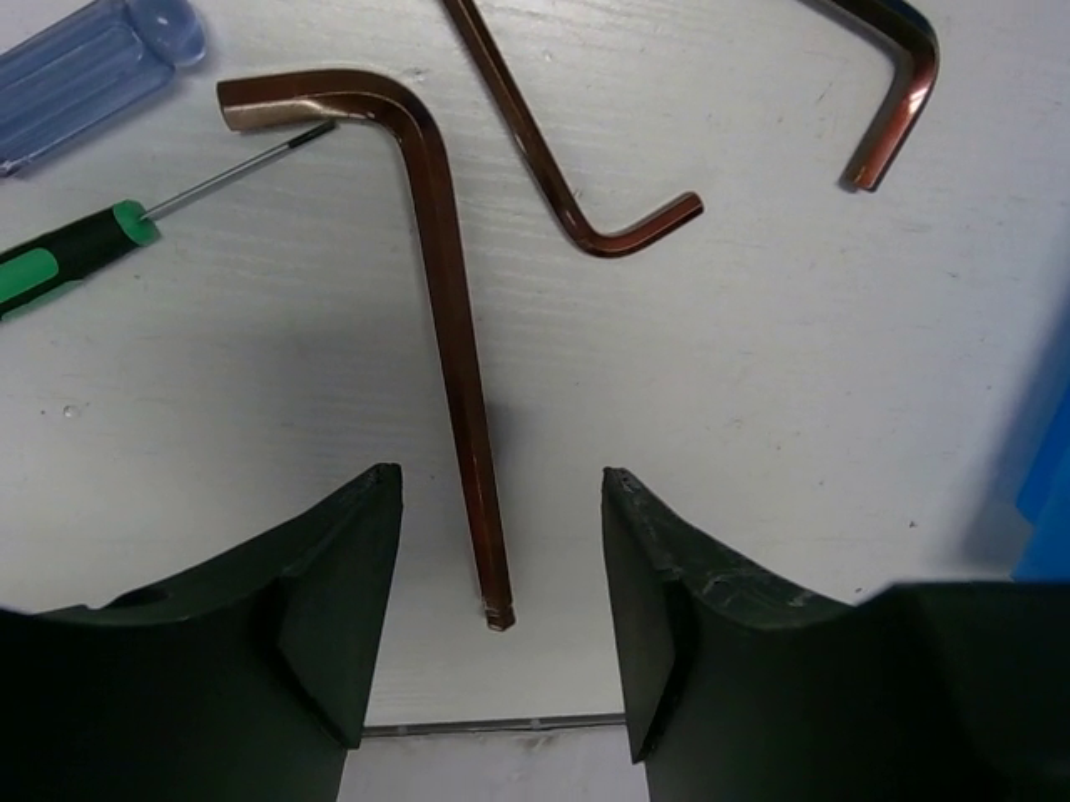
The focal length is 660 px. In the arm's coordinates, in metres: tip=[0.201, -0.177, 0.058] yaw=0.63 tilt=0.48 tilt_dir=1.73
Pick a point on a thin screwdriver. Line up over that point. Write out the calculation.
Thin screwdriver: at (45, 266)
Going straight down, the gripper lands at: (471, 402)
Error right in the picture ≈ -0.095 m
Error up in the picture ≈ 0.046 m
Picture right, in the arm's axes = (cos(yaw), sin(yaw)) = (cos(0.63), sin(0.63)) = (0.808, 0.589)
Picture up, in the arm's axes = (-sin(yaw), cos(yaw)) = (-0.589, 0.808)
Move = error right · picture right + error up · picture up = -0.095 · (0.808, 0.589) + 0.046 · (-0.589, 0.808) = (-0.104, -0.019) m
Target = tip + move = (0.201, -0.177) + (-0.104, -0.019) = (0.097, -0.196) m
Length of the move = √((-0.104)² + (-0.019)²) = 0.106 m
Lined up already (within 0.02 m)? 0.106 ≥ 0.02, so no
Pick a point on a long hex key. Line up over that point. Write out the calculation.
Long hex key: at (912, 29)
Going straight down, the gripper lands at: (471, 402)
Error right in the picture ≈ 0.111 m
Error up in the picture ≈ 0.093 m
Picture right, in the arm's axes = (cos(yaw), sin(yaw)) = (cos(0.63), sin(0.63)) = (0.808, 0.589)
Picture up, in the arm's axes = (-sin(yaw), cos(yaw)) = (-0.589, 0.808)
Move = error right · picture right + error up · picture up = 0.111 · (0.808, 0.589) + 0.093 · (-0.589, 0.808) = (0.035, 0.141) m
Target = tip + move = (0.201, -0.177) + (0.035, 0.141) = (0.236, -0.036) m
Length of the move = √(0.035² + 0.141²) = 0.145 m
Lined up already (within 0.02 m)? 0.145 ≥ 0.02, so no
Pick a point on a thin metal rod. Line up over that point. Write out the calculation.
Thin metal rod: at (218, 182)
Going straight down, the gripper lands at: (471, 402)
Error right in the picture ≈ -0.057 m
Error up in the picture ≈ 0.061 m
Picture right, in the arm's axes = (cos(yaw), sin(yaw)) = (cos(0.63), sin(0.63)) = (0.808, 0.589)
Picture up, in the arm's axes = (-sin(yaw), cos(yaw)) = (-0.589, 0.808)
Move = error right · picture right + error up · picture up = -0.057 · (0.808, 0.589) + 0.061 · (-0.589, 0.808) = (-0.082, 0.016) m
Target = tip + move = (0.201, -0.177) + (-0.082, 0.016) = (0.119, -0.161) m
Length of the move = √((-0.082)² + 0.016²) = 0.084 m
Lined up already (within 0.02 m)? 0.084 ≥ 0.02, so no
